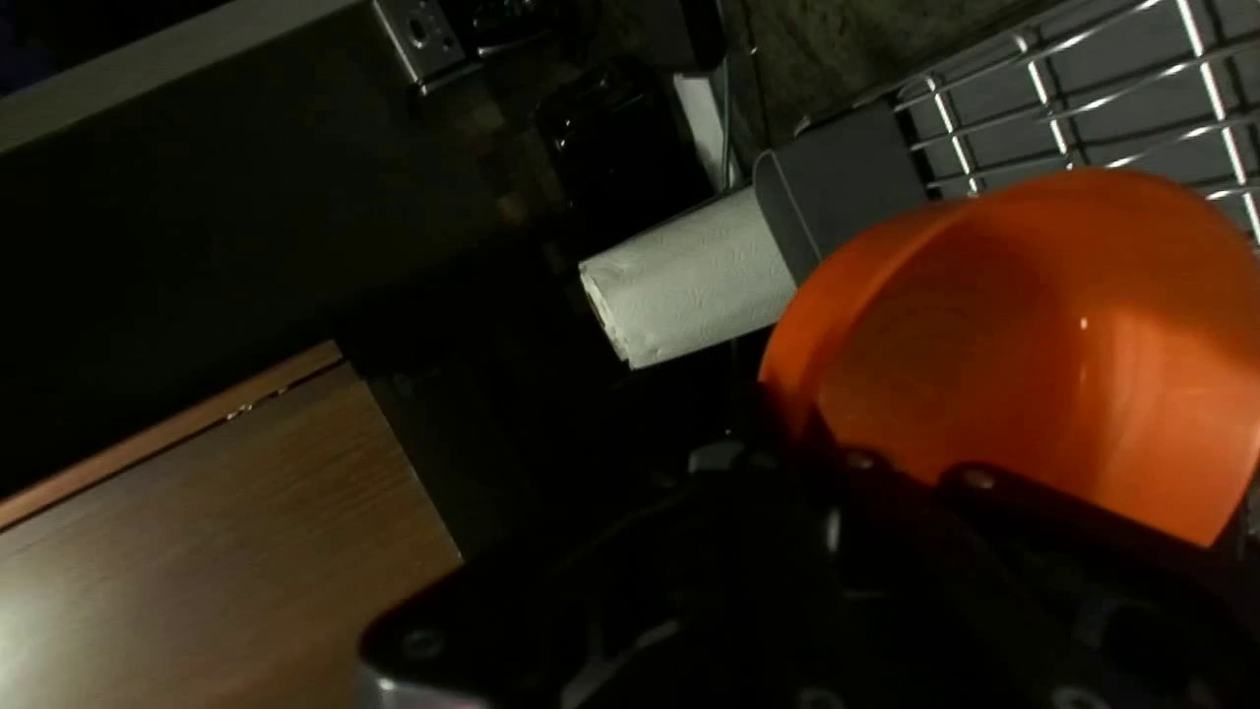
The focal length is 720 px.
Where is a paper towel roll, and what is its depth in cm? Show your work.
Location: (689, 284)
Opposite edges: (662, 225), (714, 343)
Size in pixels = √((714 − 662)² + (343 − 225)²) = 129 px
Real size ≈ 13.3 cm
Distance = focal length × real size / size in pixels = 720 × 13.3 / 129 = 74.2 cm
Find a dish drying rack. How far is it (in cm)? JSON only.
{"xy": [1117, 85], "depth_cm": 37.2}
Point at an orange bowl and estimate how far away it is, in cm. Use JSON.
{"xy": [1021, 333], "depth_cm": 19.4}
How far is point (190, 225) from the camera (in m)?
1.496
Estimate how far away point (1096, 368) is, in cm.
19.4
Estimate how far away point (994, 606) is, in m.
0.085
